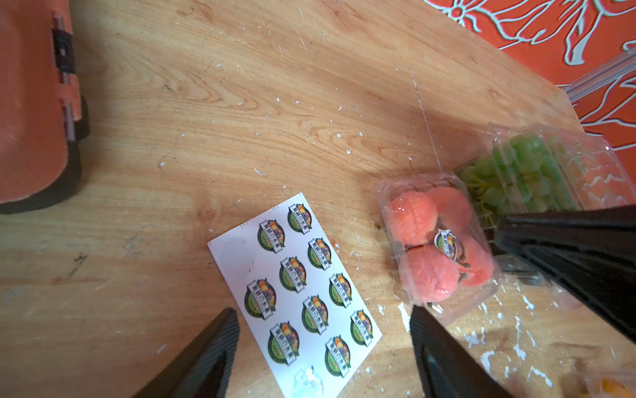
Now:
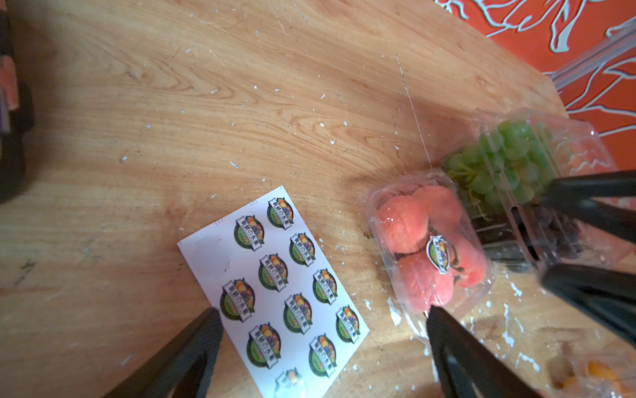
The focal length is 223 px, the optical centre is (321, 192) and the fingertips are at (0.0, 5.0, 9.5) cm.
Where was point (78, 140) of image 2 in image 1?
[124, 147]
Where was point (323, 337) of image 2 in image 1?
[338, 338]
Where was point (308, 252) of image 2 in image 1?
[325, 257]
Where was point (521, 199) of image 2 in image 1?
[533, 212]
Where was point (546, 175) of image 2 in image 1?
[558, 190]
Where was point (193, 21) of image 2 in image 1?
[223, 38]
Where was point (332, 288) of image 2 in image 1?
[347, 292]
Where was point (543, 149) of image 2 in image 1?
[555, 163]
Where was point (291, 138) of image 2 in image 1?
[310, 148]
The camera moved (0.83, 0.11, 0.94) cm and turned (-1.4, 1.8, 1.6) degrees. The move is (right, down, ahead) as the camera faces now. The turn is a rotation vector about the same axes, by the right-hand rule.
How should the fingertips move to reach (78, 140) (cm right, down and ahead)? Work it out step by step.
Match in image 1: (124, 147)
Lens distortion: small
With the camera's turn undone = (124, 147) rotated by (1.4, -1.8, -1.6) degrees = (109, 146)
Shift in x = 109 - 78 = 31 px
Pixels from centre = 109 - 321 = -212 px
Depth = (focal length * move right - pixels from centre * move ahead) / shift = (223 * 0.83 - (-212) * 0.94) / 31 = (185.09 - (-199.28)) / 31 = 384.37 / 31 = 12.4 cm
Right of the camera ~ -13.6 cm
Down from the camera ~ -2.7 cm
From the fingertips = (right, down, depth) - fingertips = (-13.6, -2.7, 12.4) - (0.0, 5.0, 9.5) = (-13.6, -7.7, 2.9) cm
Between the fingers? no
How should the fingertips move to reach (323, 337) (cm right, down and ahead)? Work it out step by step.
Match in image 1: (338, 338)
Lens distortion: small
With the camera's turn undone = (338, 338) rotated by (1.4, -1.8, -1.6) degrees = (335, 330)
Shift in x = 335 - 323 = 12 px
Pixels from centre = 335 - 321 = 14 px
Depth = (focal length * move right - pixels from centre * move ahead) / shift = (223 * 0.83 - 14 * 0.94) / 12 = (185.09 - 13.16) / 12 = 171.93 / 12 = 14.3 cm
Right of the camera ~ 0.1 cm
Down from the camera ~ 8.7 cm
From the fingertips = (right, down, depth) - fingertips = (0.1, 8.7, 14.3) - (0.0, 5.0, 9.5) = (0.1, 3.7, 4.8) cm
Between the fingers? no
